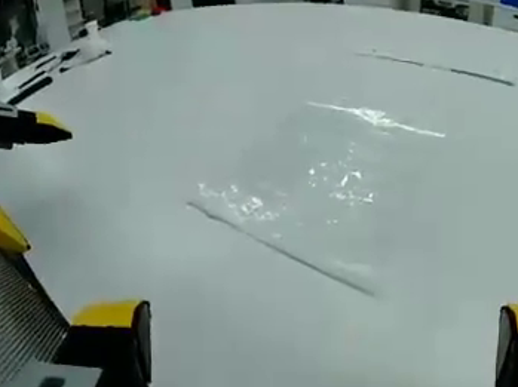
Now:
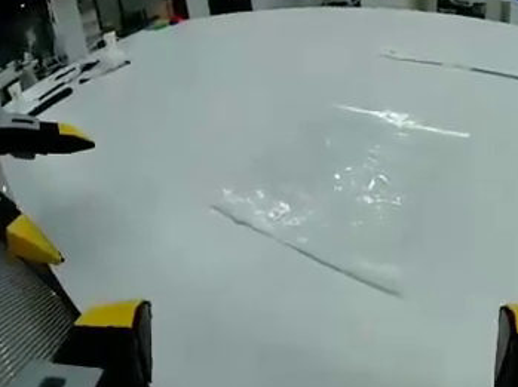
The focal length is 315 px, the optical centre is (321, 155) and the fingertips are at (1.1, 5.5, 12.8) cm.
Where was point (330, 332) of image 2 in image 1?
[305, 331]
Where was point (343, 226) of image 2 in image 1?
[318, 223]
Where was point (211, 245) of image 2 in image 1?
[185, 239]
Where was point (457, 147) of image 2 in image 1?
[438, 147]
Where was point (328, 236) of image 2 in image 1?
[302, 233]
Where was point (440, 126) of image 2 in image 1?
[418, 126]
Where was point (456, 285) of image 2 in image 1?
[433, 286]
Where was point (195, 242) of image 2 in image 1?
[169, 236]
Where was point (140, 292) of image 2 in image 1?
[122, 287]
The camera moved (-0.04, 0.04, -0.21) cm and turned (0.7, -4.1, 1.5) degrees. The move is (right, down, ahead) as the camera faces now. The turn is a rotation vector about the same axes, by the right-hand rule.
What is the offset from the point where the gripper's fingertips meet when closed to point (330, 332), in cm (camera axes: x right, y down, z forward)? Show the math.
In image 1: (305, 331)
Lens distortion: too large to triangulate
Depth ≈ 16.0 cm
Right of the camera ≈ 0.5 cm
Down from the camera ≈ 10.2 cm
Offset = (right, down, depth) − fingertips = (0.5, 10.2, 16.0) − (1.1, 5.5, 12.8) = (-0.6, 4.7, 3.2) cm
Is that point where the fingertips would close? no
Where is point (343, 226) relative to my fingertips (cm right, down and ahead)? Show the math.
In image 1: (318, 223)
Lens distortion: small
Without the rotation = (318, 223) rotated by (-0.7, 4.1, -1.5) degrees = (342, 227)
Shift in x = 342 − 343 = -1 px, too small to triangulate
Depth ≈ 23.0 cm
Right of the camera = (x − centre x) × depth ÷ focal length = (343 − 321) × 23.0 ÷ 315 = 1.6 cm
Down from the camera = (y − centre y) × depth ÷ focal length = (226 − 155) × 23.0 ÷ 315 = 5.2 cm
Offset = (right, down, depth) − fingertips = (1.6, 5.2, 23.0) − (1.1, 5.5, 12.8) = (0.5, -0.3, 10.2) cm
Is that point where the fingertips would close? no
